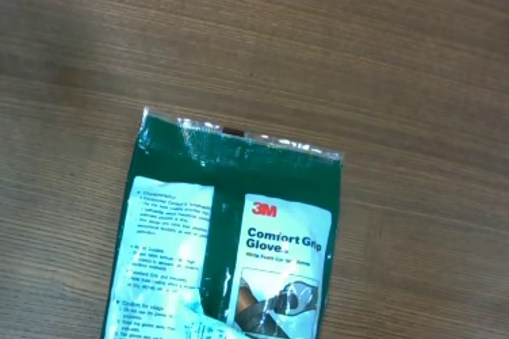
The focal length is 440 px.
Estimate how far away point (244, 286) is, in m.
0.27
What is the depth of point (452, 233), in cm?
30.6
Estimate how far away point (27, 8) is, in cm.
29.5
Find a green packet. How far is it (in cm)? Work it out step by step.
Pixel: (226, 237)
Opposite edges: (112, 290), (317, 325)
Apparent size = √((317 - 112)² + (325 - 290)²) = 208 px
Physical size ≈ 12.6 cm
Distance from the camera = focal length × physical size / apparent size = 440 × 12.6 / 208 = 26.7 cm
